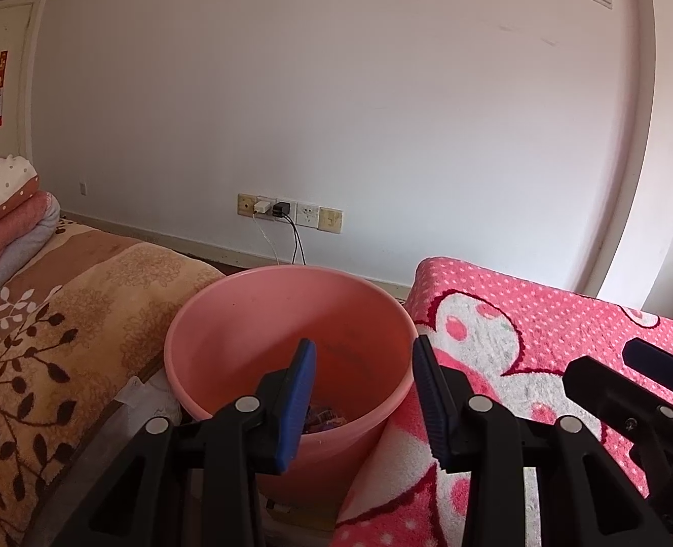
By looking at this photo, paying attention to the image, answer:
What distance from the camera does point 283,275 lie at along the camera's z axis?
0.35 meters

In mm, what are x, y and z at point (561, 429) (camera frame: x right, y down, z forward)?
(57, 41, 57)

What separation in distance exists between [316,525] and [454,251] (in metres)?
0.94

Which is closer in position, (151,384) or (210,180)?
(151,384)

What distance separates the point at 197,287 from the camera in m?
0.34

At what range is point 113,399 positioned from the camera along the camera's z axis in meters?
0.21

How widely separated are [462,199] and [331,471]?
36.10 inches

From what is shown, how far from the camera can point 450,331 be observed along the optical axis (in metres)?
0.30

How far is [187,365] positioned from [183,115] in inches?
46.89

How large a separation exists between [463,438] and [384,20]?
41.48 inches

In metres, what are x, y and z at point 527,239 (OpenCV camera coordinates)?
(0.653, -0.115, 0.925)

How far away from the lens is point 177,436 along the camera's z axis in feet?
0.23

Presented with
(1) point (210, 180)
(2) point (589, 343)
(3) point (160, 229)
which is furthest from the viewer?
(3) point (160, 229)

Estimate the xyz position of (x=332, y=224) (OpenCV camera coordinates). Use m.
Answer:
(-0.016, -0.175, 1.106)

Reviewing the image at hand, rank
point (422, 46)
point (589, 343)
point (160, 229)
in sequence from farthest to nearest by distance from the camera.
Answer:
point (160, 229), point (422, 46), point (589, 343)

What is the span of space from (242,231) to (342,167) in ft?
1.64

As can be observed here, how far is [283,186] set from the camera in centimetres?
109.1

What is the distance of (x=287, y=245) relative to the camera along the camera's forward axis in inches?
47.31

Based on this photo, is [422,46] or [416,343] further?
[422,46]

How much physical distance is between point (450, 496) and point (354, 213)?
0.97 m

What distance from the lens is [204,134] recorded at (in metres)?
1.07

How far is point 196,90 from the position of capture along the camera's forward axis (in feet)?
3.25

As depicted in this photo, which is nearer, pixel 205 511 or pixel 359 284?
pixel 205 511
